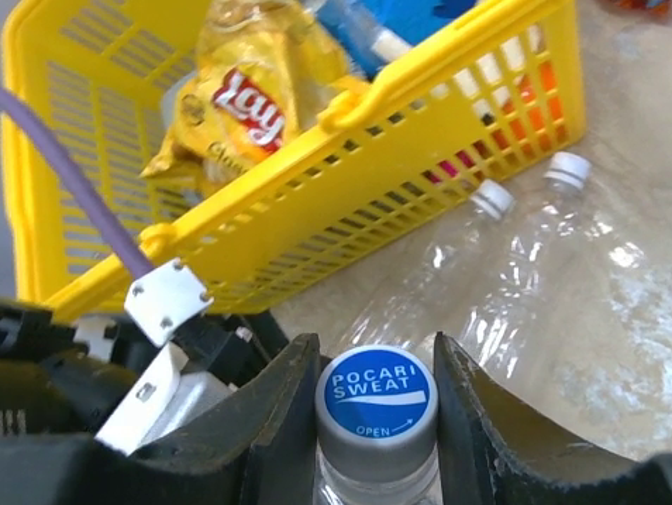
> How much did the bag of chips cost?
Can't tell from the photo.
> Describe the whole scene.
A gripper holds a bottle by its cap in the foreground, with two clear plastic bottles lying on the surface nearby. Behind them is a yellow plastic basket with a yellow Lay's bag and other items in it. A purple cable runs along the left side.
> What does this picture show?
A gripper is holding a capped bottle next to a yellow basket of packaged items and two empty-looking clear bottles.
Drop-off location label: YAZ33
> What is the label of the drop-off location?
The drop-off location label is YAZ33.
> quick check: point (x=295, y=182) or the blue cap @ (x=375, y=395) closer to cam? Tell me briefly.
The blue cap @ (x=375, y=395) is nearer the lens.
